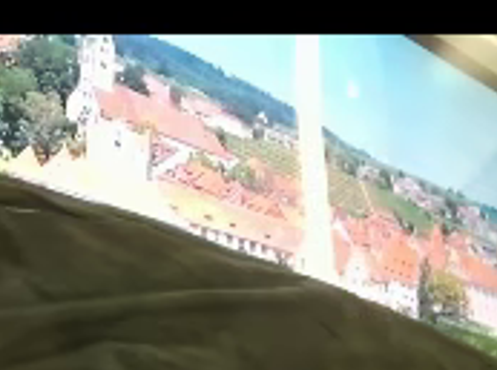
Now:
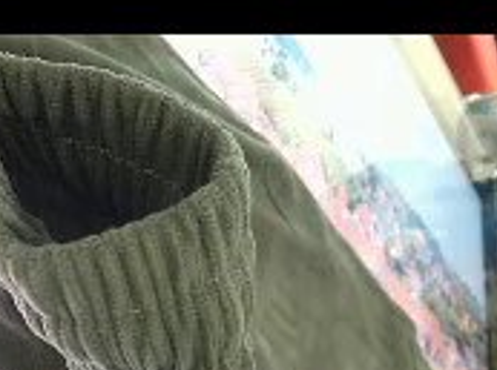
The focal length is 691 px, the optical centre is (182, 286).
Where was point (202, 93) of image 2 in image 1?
[262, 273]
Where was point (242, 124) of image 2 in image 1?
[305, 281]
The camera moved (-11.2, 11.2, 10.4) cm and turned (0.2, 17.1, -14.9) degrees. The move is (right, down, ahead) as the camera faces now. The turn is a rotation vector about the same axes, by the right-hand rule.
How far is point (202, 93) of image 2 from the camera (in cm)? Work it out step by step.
Same point in image 1: (262, 273)
Lens distortion: small
Without the rotation = (262, 273) rotated by (-0.2, -17.1, 14.9) degrees = (57, 269)
Shift in y = 269 − 93 = 176 px
Pixels from centre = 269 − 286 = -17 px
Depth = (focal length × move down − pixels from centre × move ahead) ÷ shift = (691 × 11.2 − (-17) × 10.4) ÷ 176 = (7739.2 − (-176.8)) ÷ 176 = 7916 ÷ 176 = 45.0 cm
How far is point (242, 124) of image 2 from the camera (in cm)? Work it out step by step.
Same point in image 1: (305, 281)
Lens distortion: small
Without the rotation = (305, 281) rotated by (-0.2, -17.1, 14.9) degrees = (96, 288)
Shift in y = 288 − 124 = 164 px
Pixels from centre = 288 − 286 = 2 px
Depth = (focal length × move down − pixels from centre × move ahead) ÷ shift = (691 × 11.2 − 2 × 10.4) ÷ 164 = (7739.2 − 20.8) ÷ 164 = 7718.4 ÷ 164 = 47.1 cm
